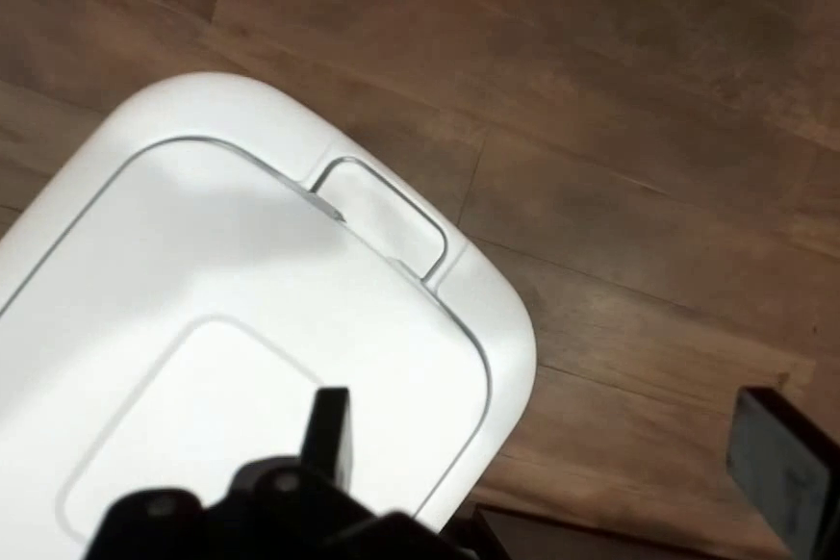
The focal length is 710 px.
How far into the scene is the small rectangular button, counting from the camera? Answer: 43 cm
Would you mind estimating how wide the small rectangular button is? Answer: 4 cm
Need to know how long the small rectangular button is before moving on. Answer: 9 cm
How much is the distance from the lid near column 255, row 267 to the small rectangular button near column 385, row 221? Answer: 8 cm
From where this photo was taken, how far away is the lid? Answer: 41 cm
